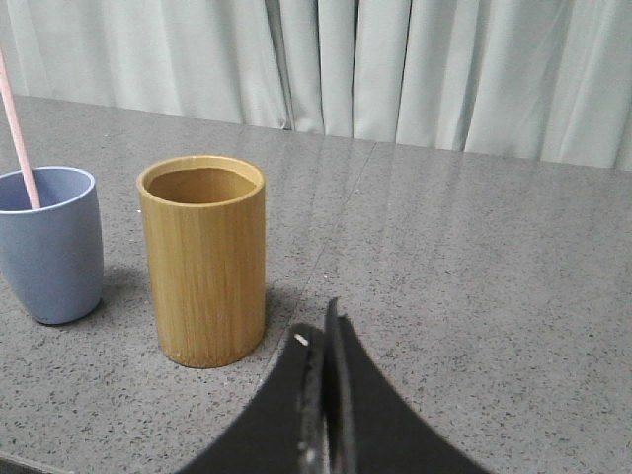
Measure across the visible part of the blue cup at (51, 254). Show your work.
Actual size ~ 12.0 cm
Edges: (51, 167), (51, 323)
Size in the image = 323 - 167 = 156 px
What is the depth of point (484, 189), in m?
0.643
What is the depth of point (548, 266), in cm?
48.3
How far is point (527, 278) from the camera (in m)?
0.462
